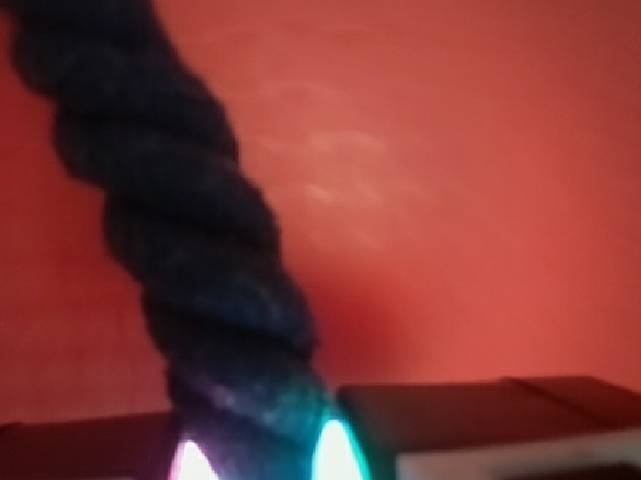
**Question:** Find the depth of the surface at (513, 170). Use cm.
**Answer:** around 8.7 cm

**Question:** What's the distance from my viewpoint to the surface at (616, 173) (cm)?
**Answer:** around 9.2 cm

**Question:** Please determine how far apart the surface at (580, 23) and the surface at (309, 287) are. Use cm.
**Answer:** around 6.6 cm

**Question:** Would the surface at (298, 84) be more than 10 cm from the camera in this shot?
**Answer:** no

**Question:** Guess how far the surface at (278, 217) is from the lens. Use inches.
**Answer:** around 3.1 in

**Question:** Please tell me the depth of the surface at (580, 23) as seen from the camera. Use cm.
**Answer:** around 8.4 cm

